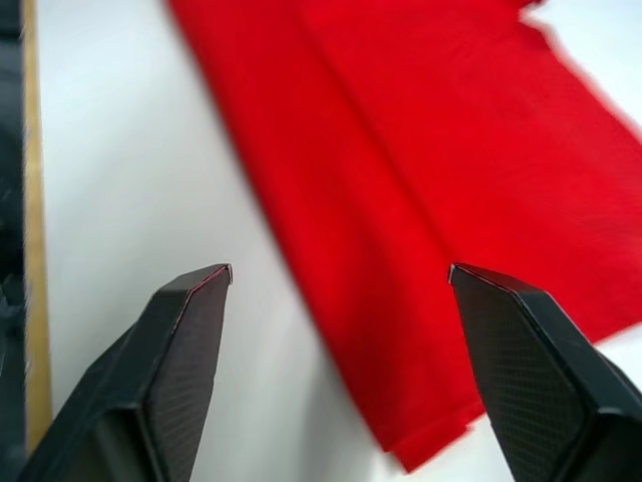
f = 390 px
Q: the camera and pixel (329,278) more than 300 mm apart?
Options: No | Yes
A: No
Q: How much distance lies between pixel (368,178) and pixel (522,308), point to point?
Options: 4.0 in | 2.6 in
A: 4.0 in
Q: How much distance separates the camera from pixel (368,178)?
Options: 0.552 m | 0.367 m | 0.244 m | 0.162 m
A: 0.162 m
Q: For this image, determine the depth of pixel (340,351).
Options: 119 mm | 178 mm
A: 119 mm
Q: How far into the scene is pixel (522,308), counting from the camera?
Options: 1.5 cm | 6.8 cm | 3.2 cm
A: 6.8 cm
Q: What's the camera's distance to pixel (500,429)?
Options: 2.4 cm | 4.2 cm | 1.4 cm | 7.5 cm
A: 7.5 cm
